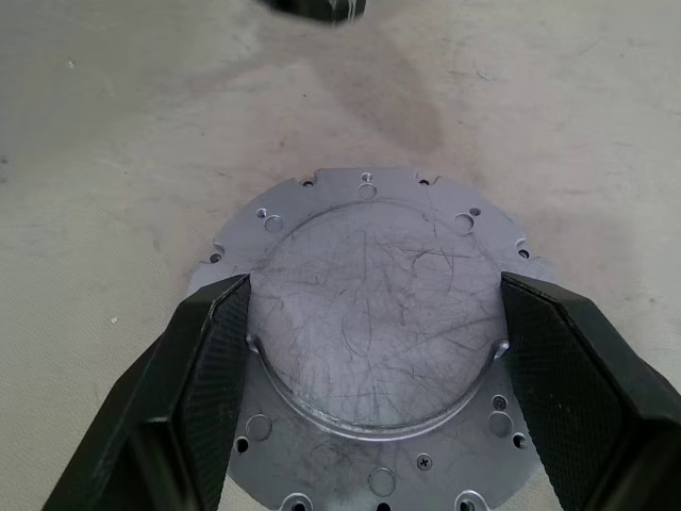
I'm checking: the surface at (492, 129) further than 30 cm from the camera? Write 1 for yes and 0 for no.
0
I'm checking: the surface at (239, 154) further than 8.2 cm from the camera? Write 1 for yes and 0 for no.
1
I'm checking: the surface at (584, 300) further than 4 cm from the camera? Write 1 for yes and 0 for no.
1
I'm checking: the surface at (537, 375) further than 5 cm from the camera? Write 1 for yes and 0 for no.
1
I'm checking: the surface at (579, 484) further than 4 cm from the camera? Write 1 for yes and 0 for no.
1
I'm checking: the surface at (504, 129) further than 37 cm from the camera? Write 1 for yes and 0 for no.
0
